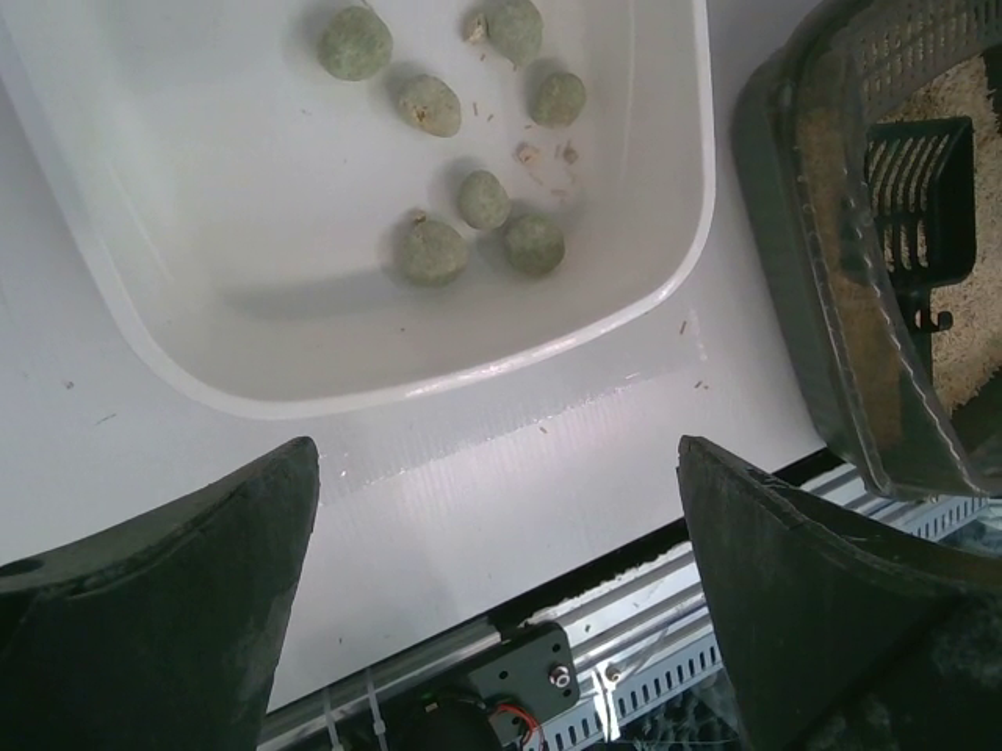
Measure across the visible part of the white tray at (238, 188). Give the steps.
Real size ≈ 27.3 cm
Edges: (63, 208), (711, 208)
Size in pixels = 711 − 63 = 648 px
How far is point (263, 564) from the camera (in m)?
0.12
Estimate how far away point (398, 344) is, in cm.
31.6
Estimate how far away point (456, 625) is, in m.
0.39
